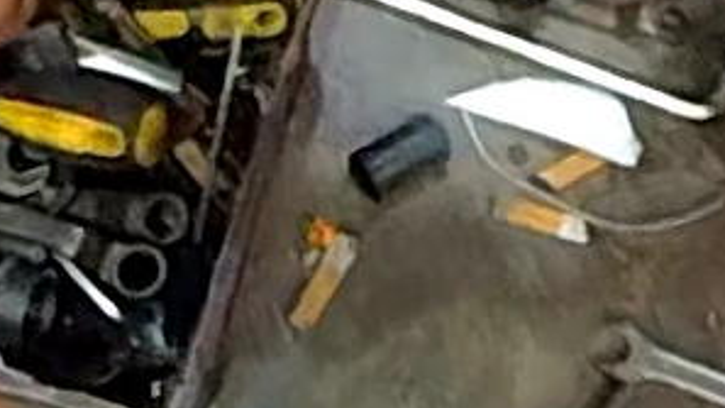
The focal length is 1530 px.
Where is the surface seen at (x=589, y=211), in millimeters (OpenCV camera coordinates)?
(101, 3, 693)

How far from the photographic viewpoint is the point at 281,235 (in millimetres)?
673

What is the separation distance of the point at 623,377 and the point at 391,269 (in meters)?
0.11

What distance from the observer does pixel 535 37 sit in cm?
70.8

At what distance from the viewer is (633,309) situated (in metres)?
0.67

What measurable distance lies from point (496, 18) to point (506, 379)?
16.7 centimetres

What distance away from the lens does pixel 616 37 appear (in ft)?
2.33

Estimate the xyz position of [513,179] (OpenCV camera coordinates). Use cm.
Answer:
(6.8, -1.1, 69.3)

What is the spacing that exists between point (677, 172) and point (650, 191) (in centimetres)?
1.5

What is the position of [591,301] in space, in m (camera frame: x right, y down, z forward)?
(0.100, 0.043, 0.677)

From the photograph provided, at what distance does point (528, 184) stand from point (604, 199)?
34 mm

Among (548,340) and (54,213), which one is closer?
(54,213)

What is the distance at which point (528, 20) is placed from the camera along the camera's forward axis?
70.7 centimetres

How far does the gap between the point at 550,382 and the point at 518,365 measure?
0.050 ft

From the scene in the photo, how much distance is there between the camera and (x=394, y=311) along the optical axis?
0.67 m

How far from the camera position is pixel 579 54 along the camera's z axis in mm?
707

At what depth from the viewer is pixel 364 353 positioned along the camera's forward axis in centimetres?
66.6

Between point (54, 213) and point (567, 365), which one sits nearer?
point (54, 213)

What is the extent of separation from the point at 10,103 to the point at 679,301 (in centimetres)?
31.5

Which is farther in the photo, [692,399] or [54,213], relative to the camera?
[692,399]

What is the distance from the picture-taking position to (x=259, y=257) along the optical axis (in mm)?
669
